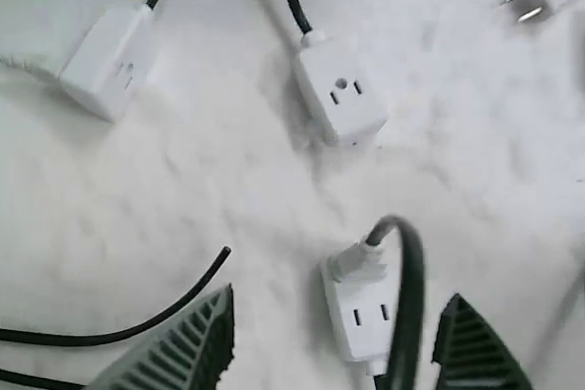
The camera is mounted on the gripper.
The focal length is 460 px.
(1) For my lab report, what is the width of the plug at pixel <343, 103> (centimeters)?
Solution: 3 cm
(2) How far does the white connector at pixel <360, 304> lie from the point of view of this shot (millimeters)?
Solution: 208 mm
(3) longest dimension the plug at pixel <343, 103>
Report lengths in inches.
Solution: 2 in
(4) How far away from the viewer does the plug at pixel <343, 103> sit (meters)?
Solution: 0.21 m
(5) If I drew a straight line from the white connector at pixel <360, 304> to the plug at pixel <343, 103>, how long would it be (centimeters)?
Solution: 9 cm
